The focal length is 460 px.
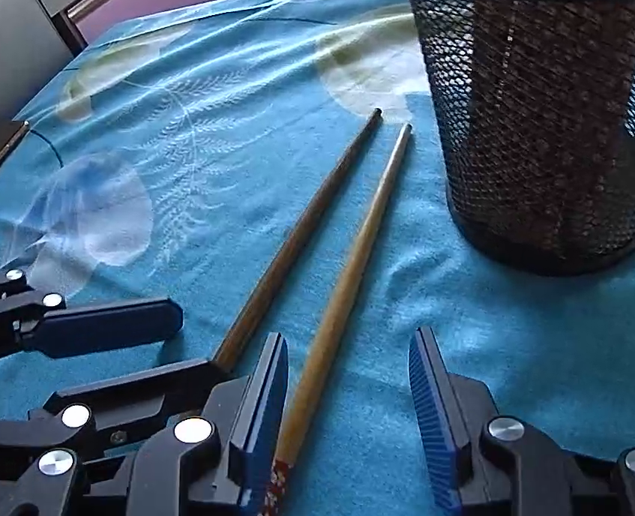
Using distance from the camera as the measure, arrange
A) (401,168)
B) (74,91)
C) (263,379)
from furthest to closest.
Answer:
(74,91)
(401,168)
(263,379)

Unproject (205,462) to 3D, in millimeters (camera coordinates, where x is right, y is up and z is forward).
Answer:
(-21, -37, 76)

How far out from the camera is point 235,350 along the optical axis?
0.15m

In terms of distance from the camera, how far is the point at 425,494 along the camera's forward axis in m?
0.11

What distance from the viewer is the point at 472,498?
0.220 ft

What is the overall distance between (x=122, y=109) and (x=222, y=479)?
0.30 metres

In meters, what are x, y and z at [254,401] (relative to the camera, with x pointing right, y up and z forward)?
(-0.013, -0.030, 0.092)

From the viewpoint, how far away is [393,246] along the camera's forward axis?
0.16 meters

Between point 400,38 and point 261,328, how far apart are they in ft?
0.60

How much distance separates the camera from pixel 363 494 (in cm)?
11.3

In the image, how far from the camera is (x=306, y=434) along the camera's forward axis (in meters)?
0.13

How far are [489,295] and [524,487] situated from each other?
80 mm

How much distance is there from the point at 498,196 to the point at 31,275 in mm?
239

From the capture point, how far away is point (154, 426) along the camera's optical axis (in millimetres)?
117

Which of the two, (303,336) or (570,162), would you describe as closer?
(570,162)

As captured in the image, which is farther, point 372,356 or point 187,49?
point 187,49

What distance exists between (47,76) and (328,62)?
1.682ft

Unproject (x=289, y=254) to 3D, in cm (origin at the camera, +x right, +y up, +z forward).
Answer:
(-1.0, 0.1, 16.9)

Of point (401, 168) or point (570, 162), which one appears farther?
point (401, 168)

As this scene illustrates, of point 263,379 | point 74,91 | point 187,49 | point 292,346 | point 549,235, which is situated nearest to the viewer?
point 263,379

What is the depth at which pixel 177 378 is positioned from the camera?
12.7cm

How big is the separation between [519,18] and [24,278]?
0.583 feet

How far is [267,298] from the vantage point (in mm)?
162
